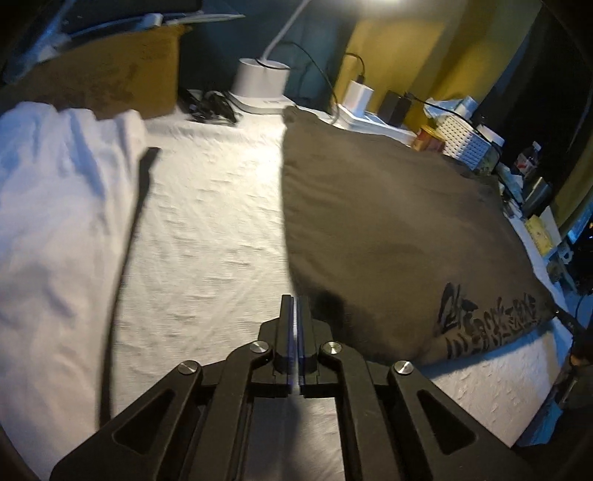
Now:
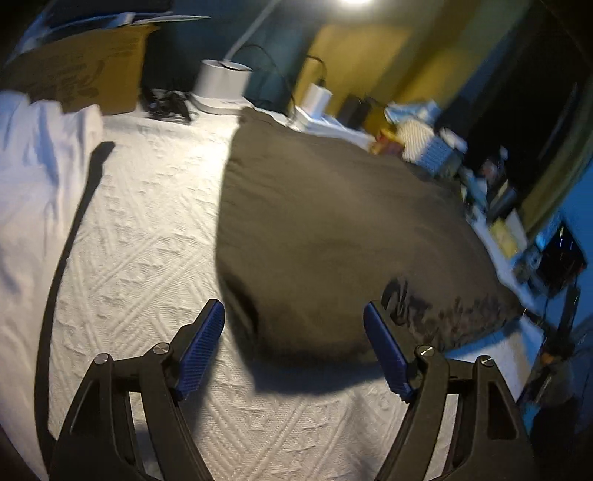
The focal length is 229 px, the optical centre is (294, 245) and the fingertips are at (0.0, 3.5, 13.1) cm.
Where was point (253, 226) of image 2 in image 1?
[322, 234]
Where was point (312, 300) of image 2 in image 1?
[383, 305]
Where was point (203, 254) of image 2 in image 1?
[275, 265]
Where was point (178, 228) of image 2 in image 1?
[244, 239]
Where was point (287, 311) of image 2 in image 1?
[364, 317]
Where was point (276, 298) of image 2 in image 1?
[352, 305]
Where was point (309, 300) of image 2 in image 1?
[381, 306]
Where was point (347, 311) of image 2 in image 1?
[413, 315]
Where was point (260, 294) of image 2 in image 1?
[338, 300]
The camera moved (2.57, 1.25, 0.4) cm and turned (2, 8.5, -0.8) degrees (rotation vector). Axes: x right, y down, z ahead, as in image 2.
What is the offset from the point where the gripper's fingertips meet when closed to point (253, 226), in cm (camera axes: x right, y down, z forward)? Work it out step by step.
Match in image 1: (322, 234)
Lens distortion: small
Corrected for the turn = (322, 234) rotated by (-2, -8.5, 0.8) degrees = (288, 242)
Shift in x = 288 - 253 = 35 px
Pixels from centre = 288 - 294 = -6 px
Depth = (focal length * move right - pixels from centre * move ahead) / shift = (229 * 2.57 - (-6) * 0.4) / 35 = (588.53 - (-2.4)) / 35 = 590.93 / 35 = 16.9 cm
Right of the camera = (x - centre x) * depth / focal length = (253 - 294) * 16.9 / 229 = -3.0 cm
Down from the camera = (y - centre y) * depth / focal length = (226 - 245) * 16.9 / 229 = -1.4 cm
From the fingertips = (right, down, depth) - fingertips = (-3.0, -1.4, 16.9) - (0.0, 3.5, 13.1) = (-3.0, -4.9, 3.8) cm
Between the fingers? no
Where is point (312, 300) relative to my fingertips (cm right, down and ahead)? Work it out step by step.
Match in image 1: (383, 305)
Lens distortion: too large to triangulate
Estimated depth ≈ 14.5 cm
Right of the camera = (x - centre x) * depth / focal length = (312 - 294) * 14.5 / 229 = 1.1 cm
Down from the camera = (y - centre y) * depth / focal length = (300 - 245) * 14.5 / 229 = 3.5 cm
From the fingertips = (right, down, depth) - fingertips = (1.1, 3.5, 14.5) - (0.0, 3.5, 13.1) = (1.1, 0.0, 1.4) cm
Between the fingers? maybe
